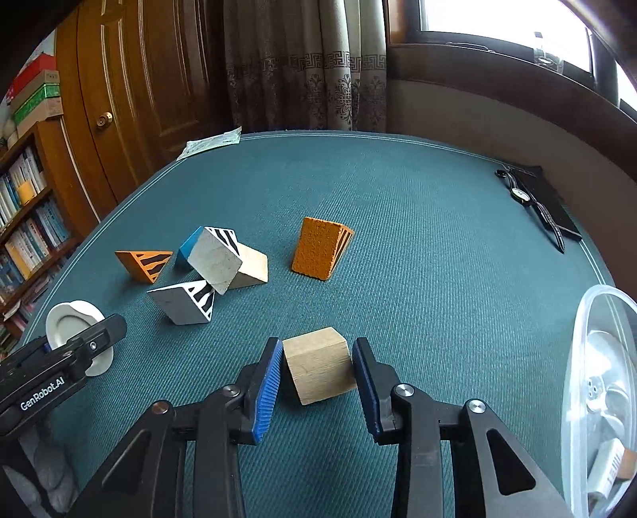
How far back from the lens is the point at <457, 114>? (Unit: inches) Number only. 16
Depth ordering question: the desk seen at <438, 248> in front of the point at <167, 189> relative to the camera? Yes or no? Yes.
In this image, which is closer: the point at <507, 348> or the point at <242, 406>? point at <242, 406>
So how far away from us is the point at <279, 102> in this picture? (Unit: inches) Number only. 25
Between the point at <468, 168> and the point at <220, 100>, which is at greater depth? point at <220, 100>
